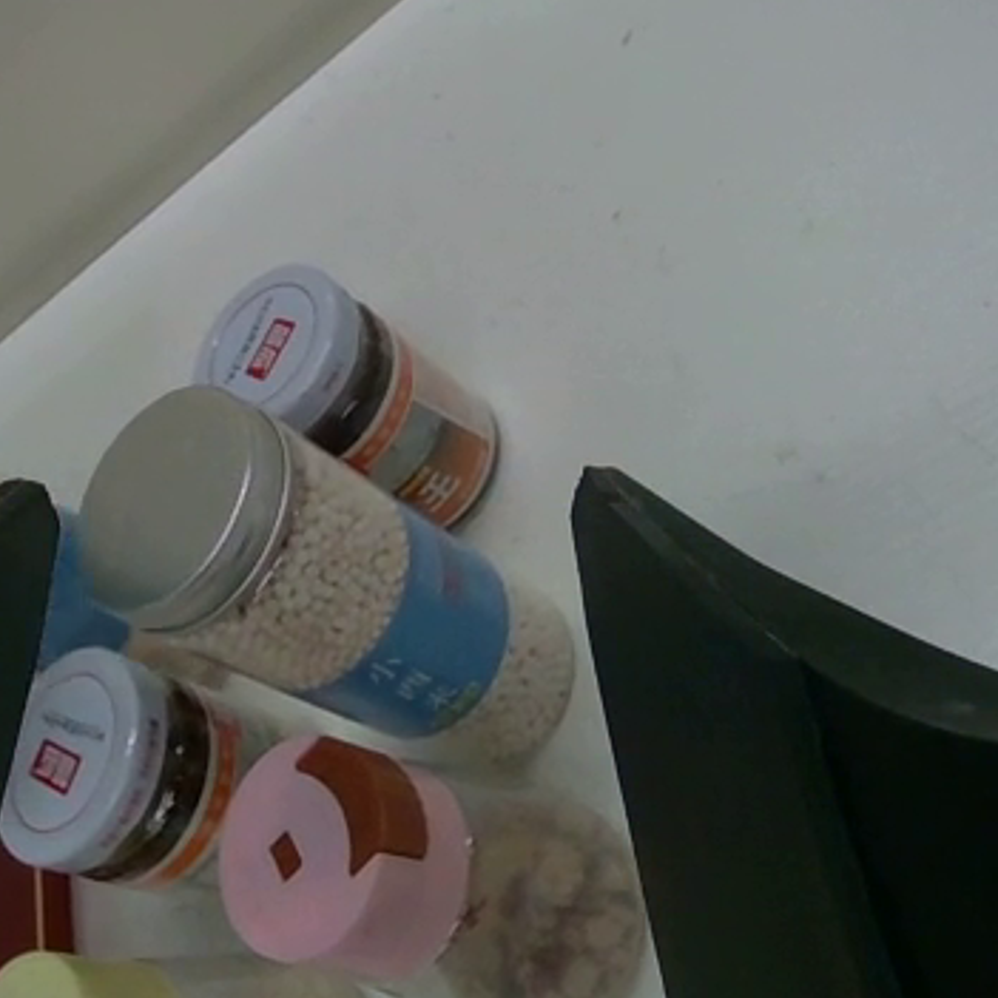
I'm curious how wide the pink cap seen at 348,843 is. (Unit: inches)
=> Approximately 2.2 inches.
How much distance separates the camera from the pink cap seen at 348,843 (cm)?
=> Approximately 23.3 centimeters.
